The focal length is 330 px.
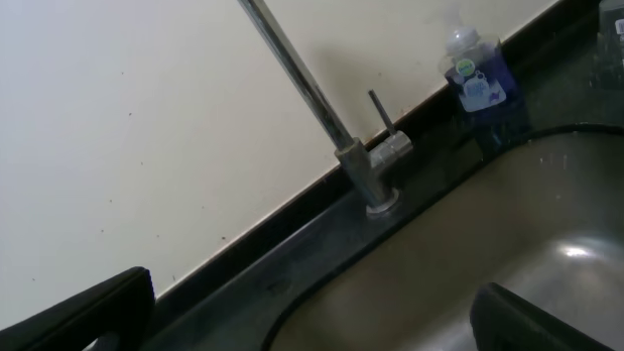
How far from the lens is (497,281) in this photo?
1.381 feet

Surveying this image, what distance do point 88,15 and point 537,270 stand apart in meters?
0.64

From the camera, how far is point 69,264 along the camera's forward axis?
0.48 meters

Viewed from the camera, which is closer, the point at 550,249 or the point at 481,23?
the point at 550,249

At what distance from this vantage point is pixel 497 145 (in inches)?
15.15

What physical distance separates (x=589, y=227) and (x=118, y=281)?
489 millimetres

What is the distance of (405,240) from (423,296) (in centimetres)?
8.3

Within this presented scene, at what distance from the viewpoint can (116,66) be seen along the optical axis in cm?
42.8

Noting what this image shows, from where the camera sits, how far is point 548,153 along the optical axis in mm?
367

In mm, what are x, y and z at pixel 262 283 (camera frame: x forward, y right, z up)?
(452, -68, -149)

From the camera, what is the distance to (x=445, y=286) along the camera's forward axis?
412 mm

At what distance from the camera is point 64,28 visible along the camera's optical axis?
0.41 metres

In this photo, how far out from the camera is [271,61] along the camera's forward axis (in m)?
0.46

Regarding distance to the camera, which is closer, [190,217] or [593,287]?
[593,287]

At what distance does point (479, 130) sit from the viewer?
17.10 inches

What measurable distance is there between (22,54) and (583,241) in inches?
28.47

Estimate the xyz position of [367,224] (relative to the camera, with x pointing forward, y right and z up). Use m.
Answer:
(0.417, 0.070, -0.062)

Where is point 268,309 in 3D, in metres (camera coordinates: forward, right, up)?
(0.398, -0.052, -0.162)

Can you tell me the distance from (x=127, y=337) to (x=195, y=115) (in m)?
0.41

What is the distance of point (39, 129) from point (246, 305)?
35.8 centimetres
